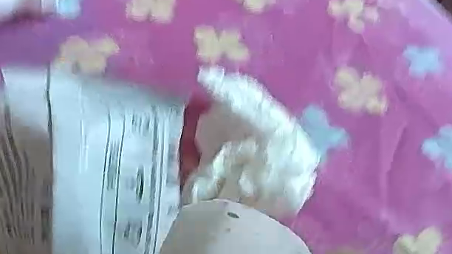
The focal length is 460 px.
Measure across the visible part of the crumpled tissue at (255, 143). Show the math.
Actual size ≈ 6.3 cm
Edge pixels: (195, 134), (318, 154)
Apparent size = sqrt((318 - 195)^2 + (154 - 134)^2) = 125 px
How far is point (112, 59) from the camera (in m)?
0.278
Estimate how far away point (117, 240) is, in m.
0.158
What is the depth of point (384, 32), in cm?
33.6
